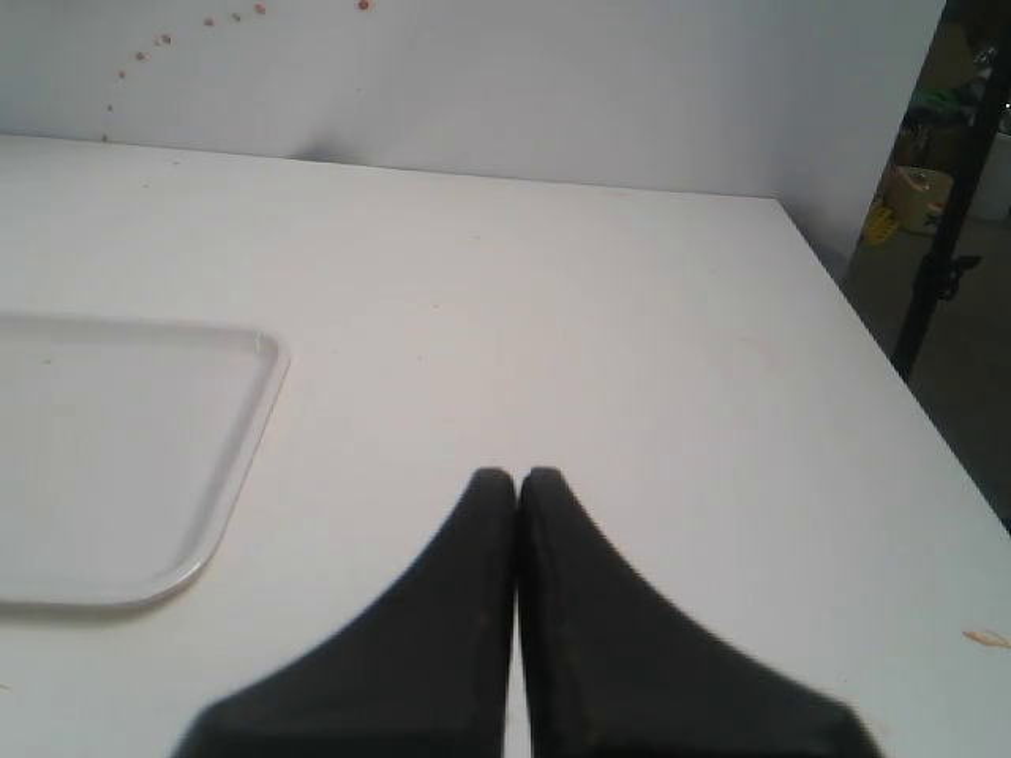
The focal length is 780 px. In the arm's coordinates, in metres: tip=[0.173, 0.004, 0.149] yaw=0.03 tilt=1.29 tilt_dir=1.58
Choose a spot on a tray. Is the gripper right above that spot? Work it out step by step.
Tray: at (111, 458)
Where the gripper would land: below the image
Gap right in the image: about -0.170 m
Gap up in the image: about 0.190 m
Image right, in the arm's axes = (cos(yaw), sin(yaw)) = (cos(0.03), sin(0.03)) = (1.000, 0.030)
Image up, in the arm's axes = (-sin(yaw), cos(yaw)) = (-0.030, 1.000)
Move = gap right * image right + gap up * image up = -0.170 * (1.000, 0.030) + 0.190 * (-0.030, 1.000) = (-0.176, 0.185) m
Target = tip + move = (0.173, 0.004) + (-0.176, 0.185) = (-0.003, 0.189) m
Length of the move = sqrt((-0.176)^2 + 0.185^2) = 0.255 m
Lined up (within 0.02 m)? 0.255 >= 0.02, so no
